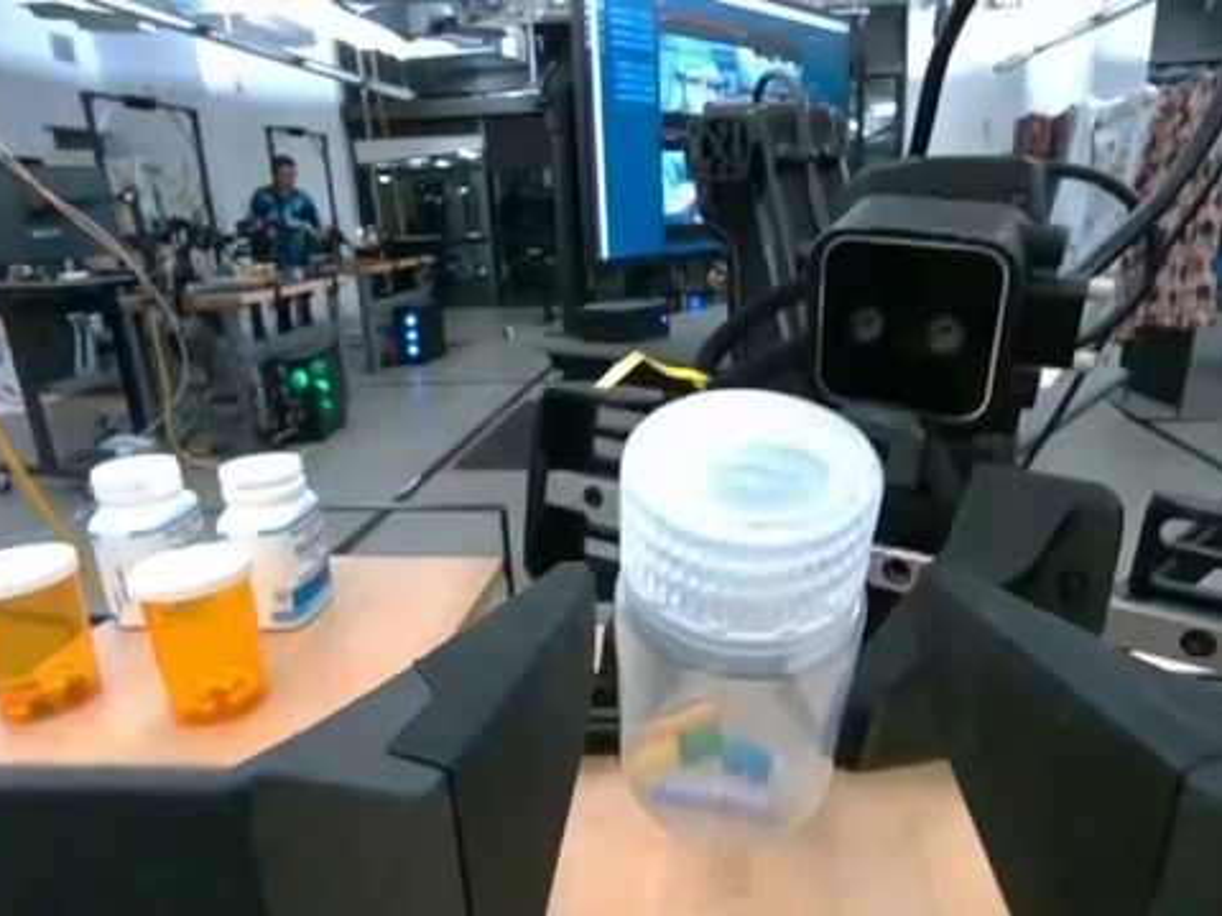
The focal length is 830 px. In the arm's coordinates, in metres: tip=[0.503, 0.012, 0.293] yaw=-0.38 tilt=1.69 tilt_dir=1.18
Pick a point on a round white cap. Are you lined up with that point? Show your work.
Round white cap: at (11, 572)
Going straight down, the gripper lands at: (748, 611)
Offset right in the picture ≈ -0.290 m
Offset up in the picture ≈ 0.218 m
Picture right, in the arm's axes = (cos(yaw), sin(yaw)) = (cos(-0.38), sin(-0.38)) = (0.929, -0.371)
Picture up, in the arm's axes = (-sin(yaw), cos(yaw)) = (0.371, 0.929)
Move = offset right × picture right + offset up × picture up = -0.290 × (0.929, -0.371) + 0.218 × (0.371, 0.929) = (-0.189, 0.310) m
Goal = tip + move = (0.503, 0.012) + (-0.189, 0.310) = (0.314, 0.322) m
Distance to move = √((-0.189)² + 0.310²) = 0.363 m
Lined up (within 0.02 m)? 0.363 ≥ 0.02, so no
